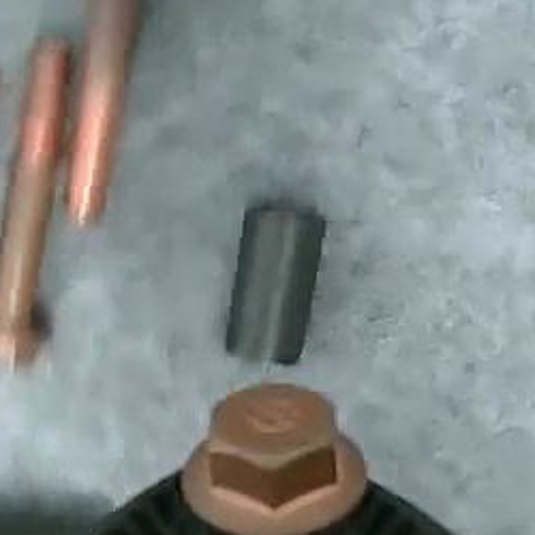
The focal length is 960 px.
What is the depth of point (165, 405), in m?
0.234
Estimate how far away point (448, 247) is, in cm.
22.0
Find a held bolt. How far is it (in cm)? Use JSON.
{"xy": [270, 476], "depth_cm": 10.6}
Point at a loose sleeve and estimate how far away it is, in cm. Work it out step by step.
Position in the image: (277, 283)
Opposite edges: (261, 360), (288, 202)
Size in the image = sqrt((288 - 261)^2 + (360 - 202)^2) = 160 px
True size: about 3.5 cm
Depth = focal length * true size / size in the image = 960 * 3.5 / 160 = 21.0 cm
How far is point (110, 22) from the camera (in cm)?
20.3
